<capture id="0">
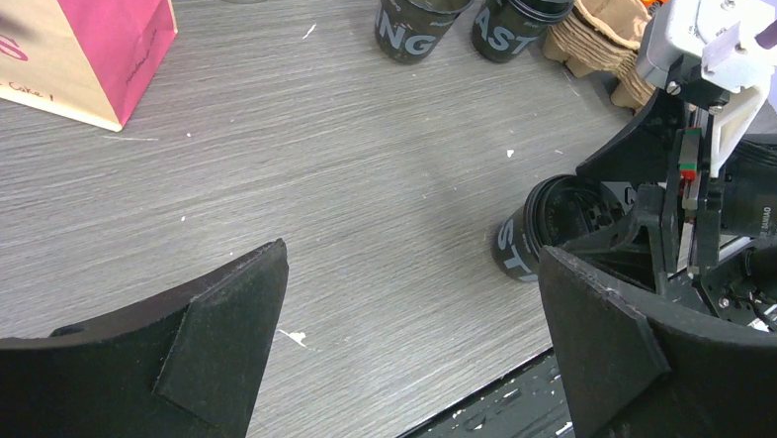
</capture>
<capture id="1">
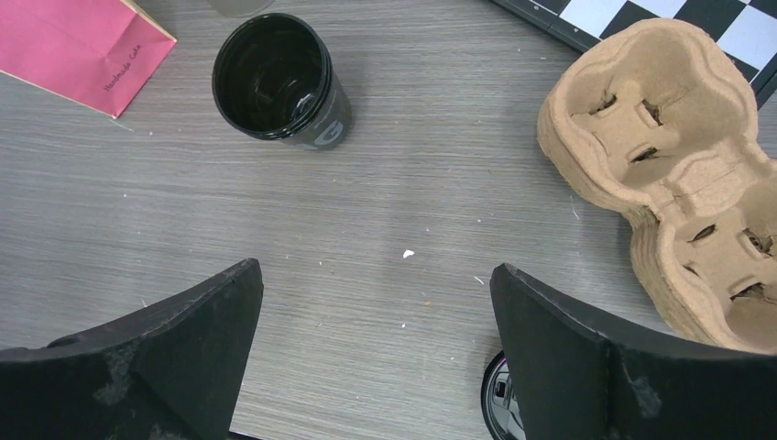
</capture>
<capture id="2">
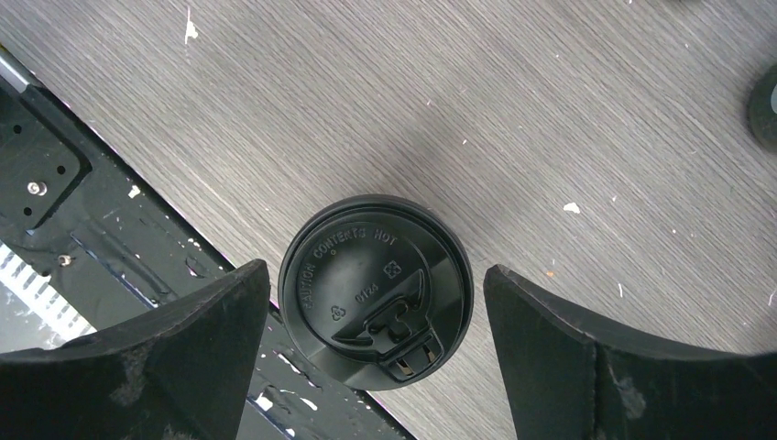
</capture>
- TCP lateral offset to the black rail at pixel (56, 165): left 224 mm
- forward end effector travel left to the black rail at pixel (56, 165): 125 mm
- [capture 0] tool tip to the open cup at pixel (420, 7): 282 mm
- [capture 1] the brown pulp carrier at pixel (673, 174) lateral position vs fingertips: right 180 mm
